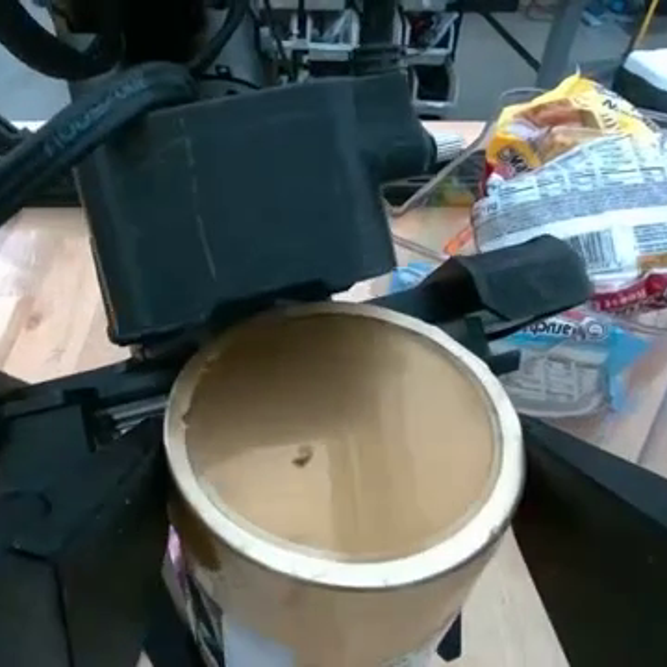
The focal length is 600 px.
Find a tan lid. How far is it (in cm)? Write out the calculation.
Pixel: (345, 454)
Edges: (167, 446), (521, 446)
Apparent size = 521 - 167 = 354 px
Actual size ≈ 5.5 cm
Depth = focal length × actual size / apparent size = 600 × 5.5 / 354 = 9.3 cm
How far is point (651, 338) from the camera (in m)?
0.26
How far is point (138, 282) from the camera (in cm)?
9.6
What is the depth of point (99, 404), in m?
0.14
